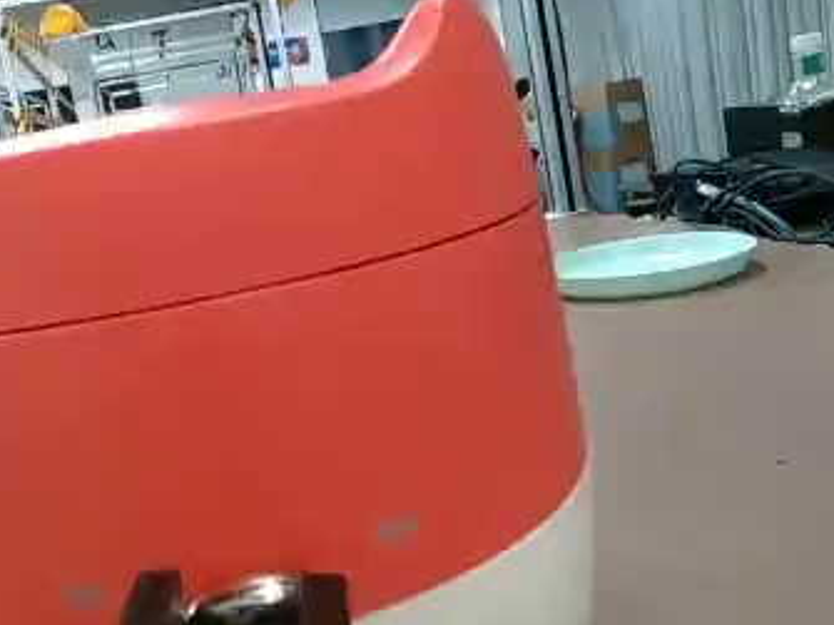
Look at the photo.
> What move in the plane normal to the approach direction makes the tool tip face the lid at [230, 195] head-on? Round it.
0.00m left / 0.07m up
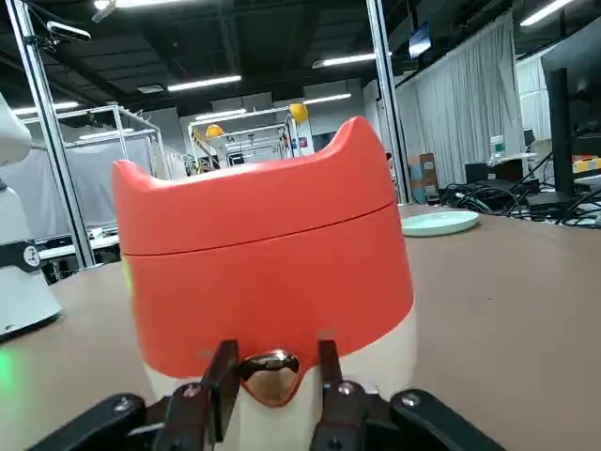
> What move in the plane normal to the approach direction makes the tool tip face the lid at [272, 199] head-on? Round it.
0.00m left / 0.07m up
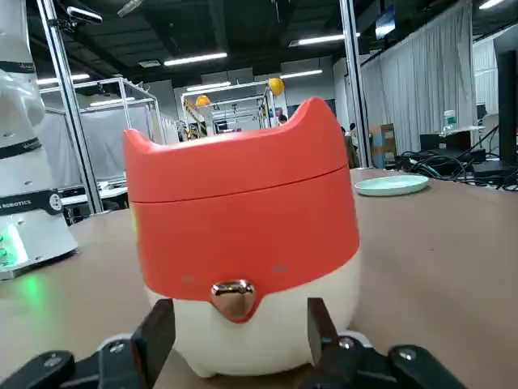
> What move in the plane normal to the approach direction makes the tool tip face the lid at [236, 162] head-on? Round it.
0.00m left / 0.07m up
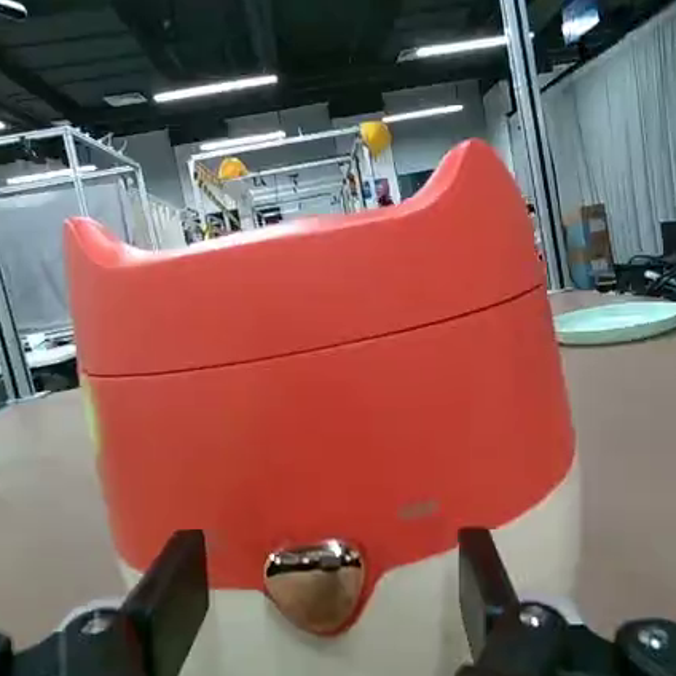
> What move in the plane normal to the approach direction makes the tool tip face the lid at [324, 281] head-on? Round it.
0.00m left / 0.07m up
